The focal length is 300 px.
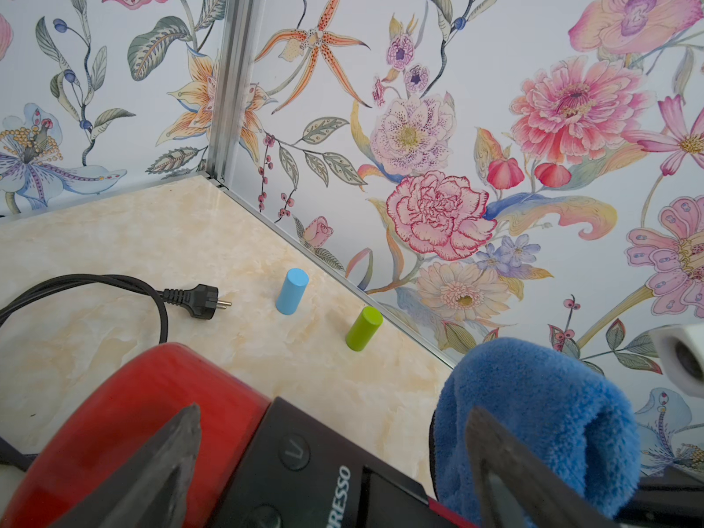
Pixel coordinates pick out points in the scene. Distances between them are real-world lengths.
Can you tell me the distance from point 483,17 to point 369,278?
15.11 inches

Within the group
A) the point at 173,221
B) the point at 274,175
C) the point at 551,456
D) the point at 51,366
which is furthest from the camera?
the point at 274,175

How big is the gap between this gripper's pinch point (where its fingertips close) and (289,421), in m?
0.027

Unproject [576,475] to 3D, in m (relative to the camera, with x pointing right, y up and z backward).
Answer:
(0.074, -0.065, -0.104)

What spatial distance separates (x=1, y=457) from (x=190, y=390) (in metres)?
0.225

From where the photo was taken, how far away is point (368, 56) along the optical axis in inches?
16.51

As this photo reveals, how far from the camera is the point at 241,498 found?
91mm

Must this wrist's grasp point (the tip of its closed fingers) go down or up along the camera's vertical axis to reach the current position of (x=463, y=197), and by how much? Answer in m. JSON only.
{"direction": "up", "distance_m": 0.140}

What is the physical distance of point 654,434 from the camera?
462mm

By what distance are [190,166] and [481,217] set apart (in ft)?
1.732

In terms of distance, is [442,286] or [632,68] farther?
[442,286]

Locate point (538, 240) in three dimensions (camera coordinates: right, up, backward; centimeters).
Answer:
(25.5, 3.1, -42.4)

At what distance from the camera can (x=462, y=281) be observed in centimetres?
49.1

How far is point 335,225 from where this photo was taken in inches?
21.68

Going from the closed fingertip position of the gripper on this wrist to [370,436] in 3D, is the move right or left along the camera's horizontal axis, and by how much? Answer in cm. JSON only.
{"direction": "right", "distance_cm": 2.6}

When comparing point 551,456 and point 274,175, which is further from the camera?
point 274,175

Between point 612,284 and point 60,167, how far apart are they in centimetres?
74.2

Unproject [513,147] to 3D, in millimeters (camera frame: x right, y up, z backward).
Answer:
(207, 142, -393)

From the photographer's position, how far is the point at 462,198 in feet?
1.454

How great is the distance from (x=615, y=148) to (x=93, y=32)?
2.026ft

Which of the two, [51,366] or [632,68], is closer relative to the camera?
[51,366]

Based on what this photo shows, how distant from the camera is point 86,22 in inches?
12.23

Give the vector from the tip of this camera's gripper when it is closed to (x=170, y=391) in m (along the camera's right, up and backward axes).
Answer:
(-0.062, 0.004, -0.010)

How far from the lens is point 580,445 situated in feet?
0.341

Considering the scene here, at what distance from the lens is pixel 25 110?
1.003 ft

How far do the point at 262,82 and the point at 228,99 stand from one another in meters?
0.069

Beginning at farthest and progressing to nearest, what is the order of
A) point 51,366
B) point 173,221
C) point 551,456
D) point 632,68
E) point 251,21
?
point 251,21 > point 173,221 > point 632,68 > point 51,366 > point 551,456
